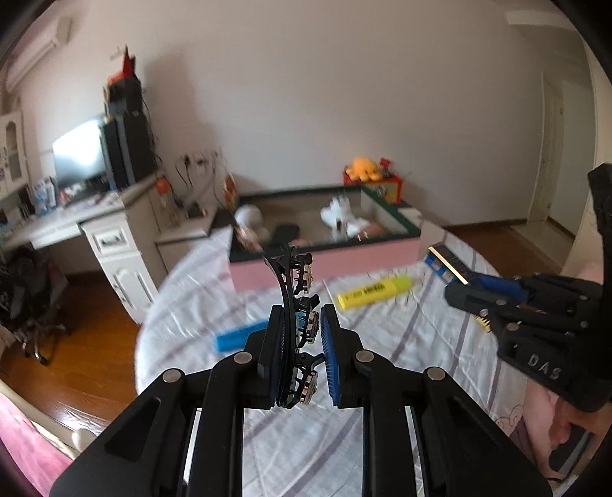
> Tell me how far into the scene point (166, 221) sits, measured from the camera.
112.2 cm
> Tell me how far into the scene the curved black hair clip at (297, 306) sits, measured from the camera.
11.6 cm
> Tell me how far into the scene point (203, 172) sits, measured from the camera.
126.1 cm
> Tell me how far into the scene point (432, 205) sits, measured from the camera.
167.7 cm
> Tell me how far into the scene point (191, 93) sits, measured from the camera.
101.1 cm
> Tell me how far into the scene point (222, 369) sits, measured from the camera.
6.9 cm
